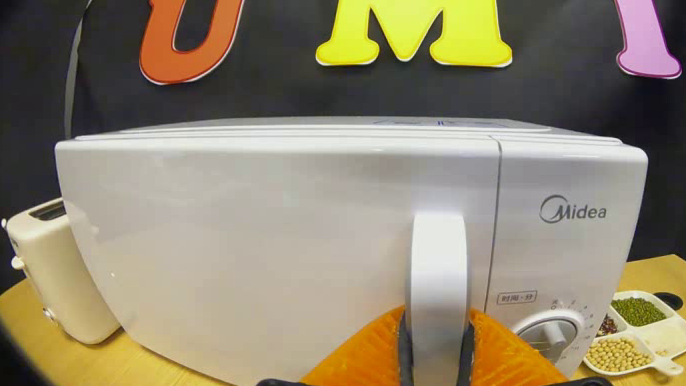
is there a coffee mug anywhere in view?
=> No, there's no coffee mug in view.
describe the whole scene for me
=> A white Midea microwave fills most of the view, with orange gripper fingers at its door handle. A cream toaster sits to the left and a compartment tray of beans or grains is at the lower right, all on a wooden-looking surface. Behind them is a black backdrop with big colorful letters.
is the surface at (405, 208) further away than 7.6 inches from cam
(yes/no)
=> no
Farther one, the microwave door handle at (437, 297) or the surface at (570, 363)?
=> the surface at (570, 363)
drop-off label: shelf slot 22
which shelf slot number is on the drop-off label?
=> The drop-off label says shelf slot 22.
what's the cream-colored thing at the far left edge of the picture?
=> It's a toaster.
